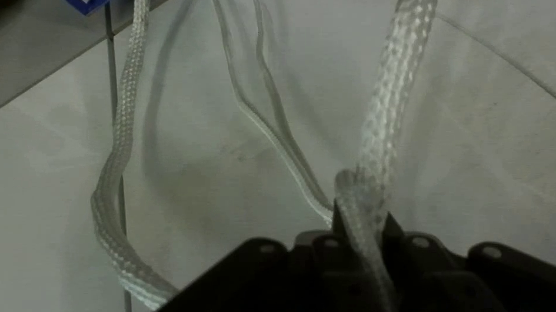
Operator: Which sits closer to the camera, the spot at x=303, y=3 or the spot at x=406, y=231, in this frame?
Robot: spot at x=406, y=231
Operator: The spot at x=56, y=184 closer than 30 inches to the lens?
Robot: yes
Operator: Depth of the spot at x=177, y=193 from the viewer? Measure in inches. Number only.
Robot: 12.0
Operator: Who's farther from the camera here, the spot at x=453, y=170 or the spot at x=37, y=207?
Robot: spot at x=37, y=207
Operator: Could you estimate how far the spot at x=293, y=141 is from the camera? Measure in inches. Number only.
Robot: 11.1
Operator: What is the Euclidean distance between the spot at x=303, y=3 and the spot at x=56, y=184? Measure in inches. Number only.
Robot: 10.3
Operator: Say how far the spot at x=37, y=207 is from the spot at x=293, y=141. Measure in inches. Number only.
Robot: 9.5
